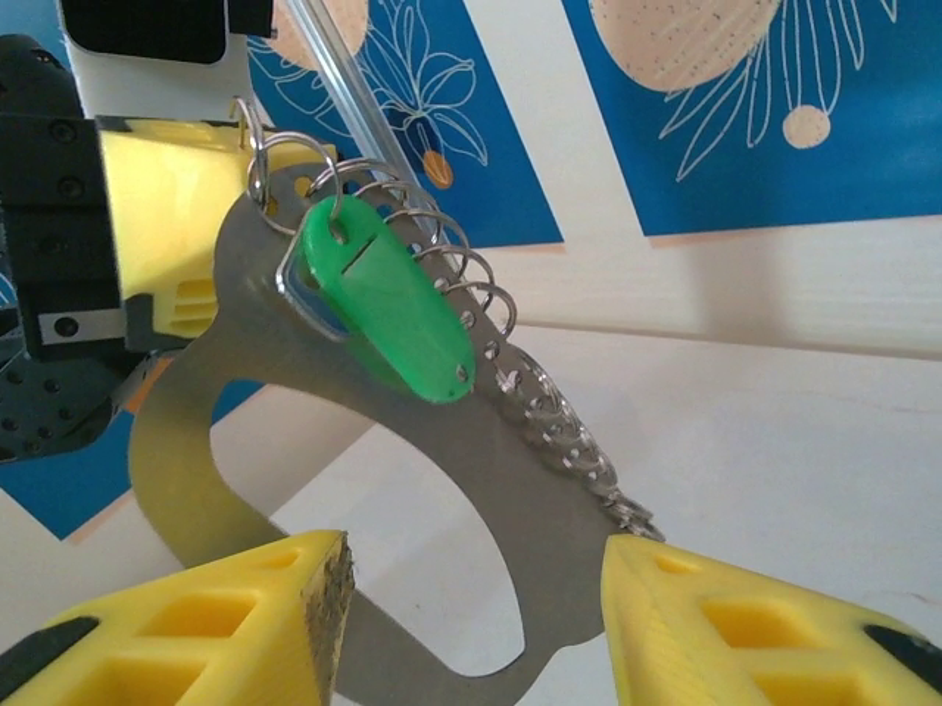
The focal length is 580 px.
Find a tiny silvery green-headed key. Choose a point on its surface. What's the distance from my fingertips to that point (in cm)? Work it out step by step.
Where the fingertips would meet: at (476, 559), depth ≈ 9.4 cm
Tiny silvery green-headed key: at (371, 280), depth ≈ 10.7 cm
Forward = object depth - fingertip depth = 10.7 - 9.4 = 1.3 cm
Right of the fingertips ≈ -1.9 cm
Down from the fingertips ≈ -4.7 cm
Straight-line distance = sqrt(forward^2 + right^2 + down^2) = sqrt(1.3^2 + (-1.9)^2 + (-4.7)^2) = 5.2 cm
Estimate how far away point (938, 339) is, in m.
0.49
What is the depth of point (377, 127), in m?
0.86
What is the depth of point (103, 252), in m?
0.17
